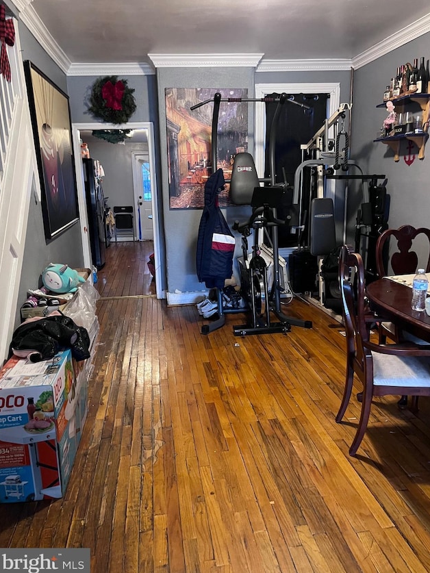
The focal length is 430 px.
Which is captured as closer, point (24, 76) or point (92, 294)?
point (24, 76)

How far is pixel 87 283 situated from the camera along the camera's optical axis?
3754 mm

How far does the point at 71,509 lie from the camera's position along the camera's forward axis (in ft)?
6.27

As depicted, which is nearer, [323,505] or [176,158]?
[323,505]

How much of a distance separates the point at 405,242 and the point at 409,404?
3.69ft

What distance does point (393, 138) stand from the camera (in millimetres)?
3792

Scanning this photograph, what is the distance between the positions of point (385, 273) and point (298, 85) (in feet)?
7.64

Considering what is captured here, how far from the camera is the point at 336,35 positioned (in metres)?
3.83

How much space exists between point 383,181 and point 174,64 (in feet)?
8.03

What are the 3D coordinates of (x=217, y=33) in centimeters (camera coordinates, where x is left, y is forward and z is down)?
(-2, 367, -217)

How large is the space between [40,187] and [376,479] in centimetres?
287

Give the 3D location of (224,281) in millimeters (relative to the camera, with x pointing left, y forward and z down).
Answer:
(-88, 4051, -52)

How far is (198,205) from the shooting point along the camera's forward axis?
4743 millimetres

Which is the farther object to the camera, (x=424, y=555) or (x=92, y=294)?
(x=92, y=294)

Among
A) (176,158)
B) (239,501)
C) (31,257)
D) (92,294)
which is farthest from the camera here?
(176,158)

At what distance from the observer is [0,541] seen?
1739 mm

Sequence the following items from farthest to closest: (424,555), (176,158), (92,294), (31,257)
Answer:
(176,158) > (92,294) > (31,257) > (424,555)

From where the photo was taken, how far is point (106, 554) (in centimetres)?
168

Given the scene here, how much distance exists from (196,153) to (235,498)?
361cm

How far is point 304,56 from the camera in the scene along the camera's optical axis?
4.54 metres

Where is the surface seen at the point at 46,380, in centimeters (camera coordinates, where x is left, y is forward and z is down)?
(76, 193, 43)

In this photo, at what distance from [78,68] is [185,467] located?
4.24 metres

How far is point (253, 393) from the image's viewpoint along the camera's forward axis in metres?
2.90
